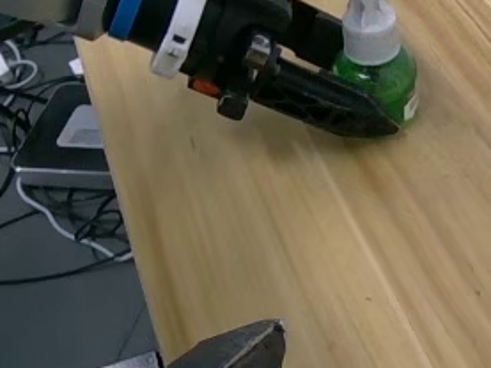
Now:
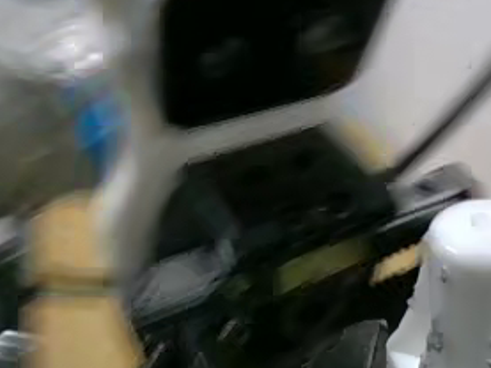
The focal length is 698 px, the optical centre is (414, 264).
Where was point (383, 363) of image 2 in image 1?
on the gripper
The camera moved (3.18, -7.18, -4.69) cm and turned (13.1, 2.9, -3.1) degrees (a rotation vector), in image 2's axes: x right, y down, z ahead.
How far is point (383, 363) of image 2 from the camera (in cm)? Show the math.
Same point in image 1: it moves with the camera, so can't triangulate
Depth ≈ 8.5 cm
